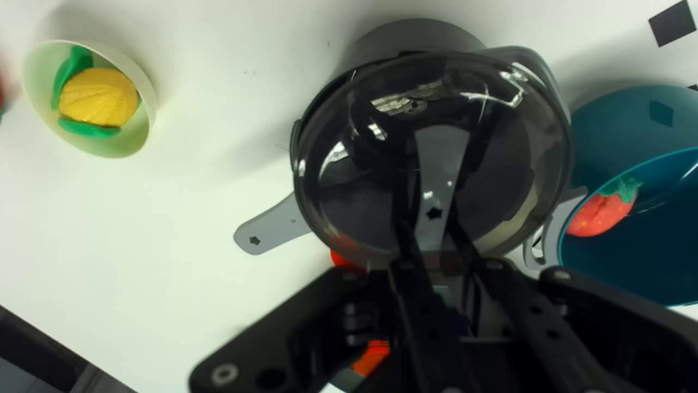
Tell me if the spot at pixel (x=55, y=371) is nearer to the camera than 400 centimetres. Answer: Yes.
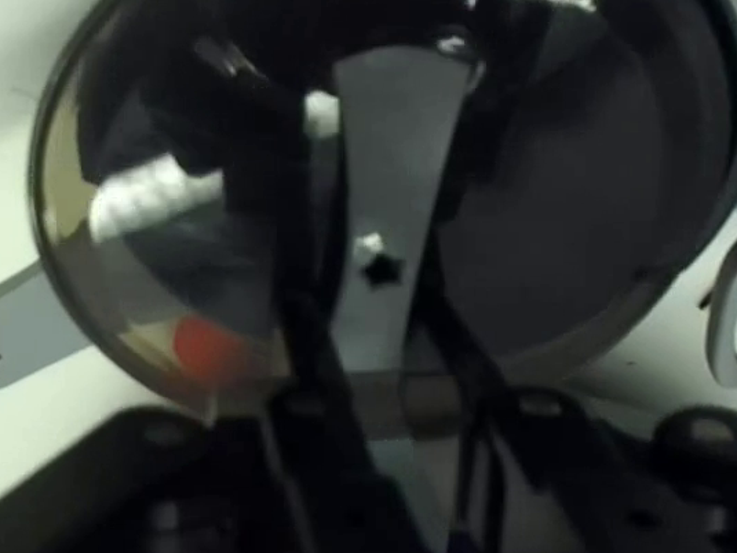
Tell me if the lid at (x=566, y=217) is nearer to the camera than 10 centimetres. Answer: No.
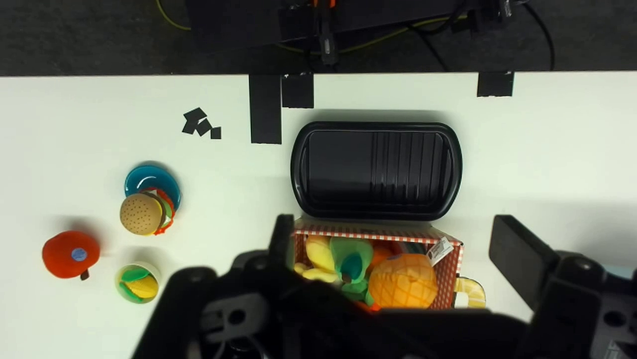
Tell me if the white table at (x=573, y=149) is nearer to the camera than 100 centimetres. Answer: Yes.
